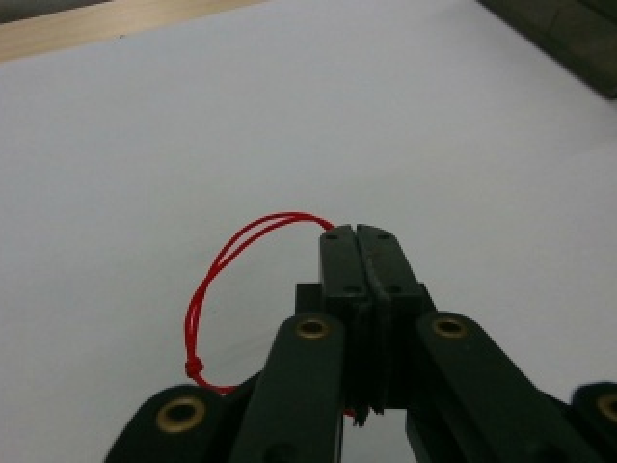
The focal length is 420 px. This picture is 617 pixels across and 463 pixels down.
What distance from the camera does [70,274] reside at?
0.593 ft

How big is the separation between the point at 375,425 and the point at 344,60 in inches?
8.26

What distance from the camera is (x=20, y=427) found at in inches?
5.79

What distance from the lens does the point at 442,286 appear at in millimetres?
174

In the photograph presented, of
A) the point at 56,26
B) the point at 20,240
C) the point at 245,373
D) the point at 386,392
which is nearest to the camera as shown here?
the point at 386,392

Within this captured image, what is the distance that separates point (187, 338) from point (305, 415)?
4.74 inches

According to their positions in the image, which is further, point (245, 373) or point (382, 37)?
point (382, 37)

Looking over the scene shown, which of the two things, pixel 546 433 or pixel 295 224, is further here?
pixel 295 224

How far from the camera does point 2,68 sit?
26.3 cm

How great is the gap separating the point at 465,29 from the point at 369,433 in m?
0.261

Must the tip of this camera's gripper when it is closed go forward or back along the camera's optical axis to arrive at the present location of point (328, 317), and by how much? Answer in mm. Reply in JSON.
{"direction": "back", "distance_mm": 37}

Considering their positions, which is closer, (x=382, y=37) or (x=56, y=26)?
(x=382, y=37)

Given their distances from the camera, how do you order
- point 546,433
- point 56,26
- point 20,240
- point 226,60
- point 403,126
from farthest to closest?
point 56,26 > point 226,60 > point 403,126 > point 20,240 > point 546,433

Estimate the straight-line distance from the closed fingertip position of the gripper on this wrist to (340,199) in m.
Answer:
0.090

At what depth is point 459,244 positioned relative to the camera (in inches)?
7.31

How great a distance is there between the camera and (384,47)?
0.269m

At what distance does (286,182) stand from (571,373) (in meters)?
0.144

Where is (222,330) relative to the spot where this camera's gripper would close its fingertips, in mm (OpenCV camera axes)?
(-46, 31, 52)

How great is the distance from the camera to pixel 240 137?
225mm

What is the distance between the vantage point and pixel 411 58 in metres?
0.262

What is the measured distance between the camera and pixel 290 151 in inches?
8.61

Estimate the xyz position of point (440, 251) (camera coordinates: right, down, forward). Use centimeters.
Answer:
(5.9, 0.9, 18.4)

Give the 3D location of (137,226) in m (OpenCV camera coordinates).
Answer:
(-0.078, -0.002, 0.194)

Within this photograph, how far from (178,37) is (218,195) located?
14.1 cm

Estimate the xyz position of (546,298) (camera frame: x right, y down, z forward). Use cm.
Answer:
(9.9, 2.8, 17.0)

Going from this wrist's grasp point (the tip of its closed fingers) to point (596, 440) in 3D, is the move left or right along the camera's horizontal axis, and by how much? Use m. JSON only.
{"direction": "right", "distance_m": 0.024}

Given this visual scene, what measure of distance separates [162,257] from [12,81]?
16.9 centimetres
